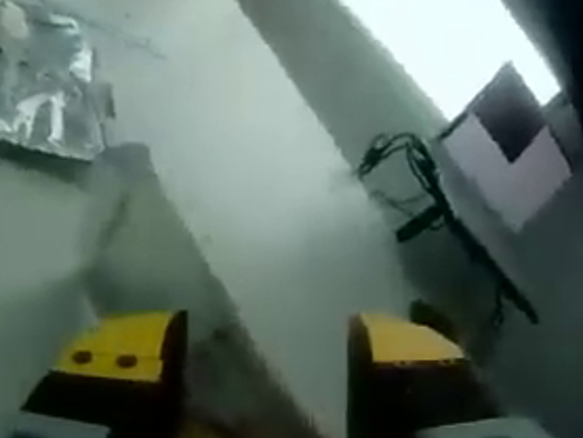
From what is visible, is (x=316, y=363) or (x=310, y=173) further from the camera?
(x=310, y=173)

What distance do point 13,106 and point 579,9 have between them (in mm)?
896

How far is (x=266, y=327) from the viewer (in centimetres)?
34.4

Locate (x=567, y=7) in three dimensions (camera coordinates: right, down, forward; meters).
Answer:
(0.533, -0.359, 0.649)

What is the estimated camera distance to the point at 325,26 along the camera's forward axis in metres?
1.516

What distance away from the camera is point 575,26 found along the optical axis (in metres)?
0.665

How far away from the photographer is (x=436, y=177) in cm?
76.3

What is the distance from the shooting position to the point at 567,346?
0.877 m

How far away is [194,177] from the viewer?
15.77 inches

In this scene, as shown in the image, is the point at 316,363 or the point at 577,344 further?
the point at 577,344

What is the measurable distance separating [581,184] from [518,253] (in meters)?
0.222

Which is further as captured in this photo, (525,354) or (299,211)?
(525,354)

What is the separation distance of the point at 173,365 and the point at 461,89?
1.360m

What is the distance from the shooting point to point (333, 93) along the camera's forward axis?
1483mm

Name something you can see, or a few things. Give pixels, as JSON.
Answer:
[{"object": "pack", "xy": [144, 236]}]

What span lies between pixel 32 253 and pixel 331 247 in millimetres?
376

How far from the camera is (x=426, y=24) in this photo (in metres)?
1.327

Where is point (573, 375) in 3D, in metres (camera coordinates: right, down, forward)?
(0.666, 0.407, 0.859)
